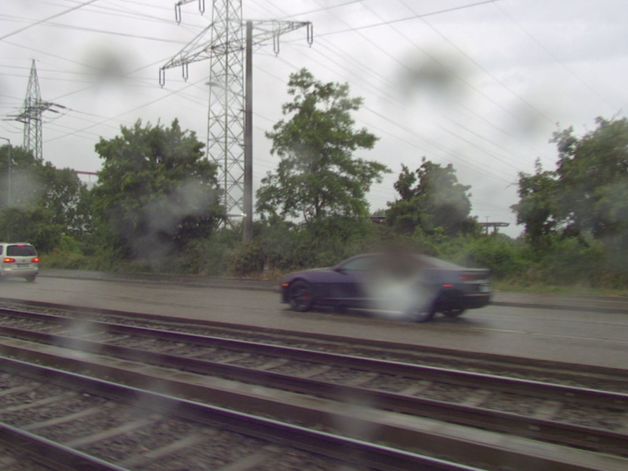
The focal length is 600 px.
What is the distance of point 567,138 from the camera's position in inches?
857

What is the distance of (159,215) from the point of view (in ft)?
91.9

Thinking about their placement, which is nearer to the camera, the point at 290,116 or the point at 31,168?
the point at 290,116

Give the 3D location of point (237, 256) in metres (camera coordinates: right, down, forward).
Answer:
(-3.44, 0.91, 26.38)

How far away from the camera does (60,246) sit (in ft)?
124

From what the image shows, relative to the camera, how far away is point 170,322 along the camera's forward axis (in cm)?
1087

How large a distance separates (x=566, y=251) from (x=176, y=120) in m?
19.3

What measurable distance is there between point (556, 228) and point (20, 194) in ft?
147

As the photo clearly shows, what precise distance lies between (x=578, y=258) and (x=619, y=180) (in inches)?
125

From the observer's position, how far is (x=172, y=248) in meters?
30.1

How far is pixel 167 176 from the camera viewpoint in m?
28.9

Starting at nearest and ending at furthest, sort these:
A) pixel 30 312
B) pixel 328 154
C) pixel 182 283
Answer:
pixel 30 312 < pixel 182 283 < pixel 328 154

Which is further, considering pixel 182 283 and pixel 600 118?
pixel 182 283

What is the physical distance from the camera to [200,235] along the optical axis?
2997cm

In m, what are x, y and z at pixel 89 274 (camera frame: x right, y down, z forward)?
(-12.53, 2.14, 31.87)

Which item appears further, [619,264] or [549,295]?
[619,264]

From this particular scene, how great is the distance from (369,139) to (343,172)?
5.80 ft

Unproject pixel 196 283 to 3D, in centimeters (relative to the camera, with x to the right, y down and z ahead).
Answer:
(-491, 196, 2425)

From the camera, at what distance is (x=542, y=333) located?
11.2 meters

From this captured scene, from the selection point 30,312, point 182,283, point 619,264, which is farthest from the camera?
point 182,283

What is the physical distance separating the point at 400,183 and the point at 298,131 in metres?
14.4

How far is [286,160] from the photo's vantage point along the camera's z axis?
94.2 feet

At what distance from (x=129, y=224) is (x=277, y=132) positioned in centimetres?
855
